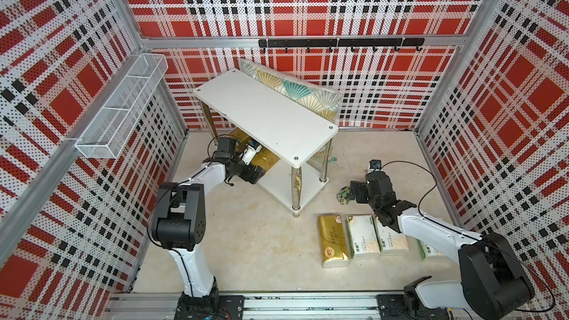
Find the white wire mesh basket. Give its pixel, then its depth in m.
(102, 139), 0.690 m
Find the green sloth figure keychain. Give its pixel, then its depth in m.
(343, 196), 0.988 m
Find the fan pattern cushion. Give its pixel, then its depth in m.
(326, 104), 0.812 m
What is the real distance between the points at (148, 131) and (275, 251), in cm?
68.2
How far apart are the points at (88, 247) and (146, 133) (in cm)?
44.3
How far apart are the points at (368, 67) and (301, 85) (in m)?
0.353
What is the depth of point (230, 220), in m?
0.954
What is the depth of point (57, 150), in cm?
59.8
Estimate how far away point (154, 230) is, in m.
0.513
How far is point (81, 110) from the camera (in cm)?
68.0
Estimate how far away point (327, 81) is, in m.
1.096
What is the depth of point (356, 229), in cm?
86.6
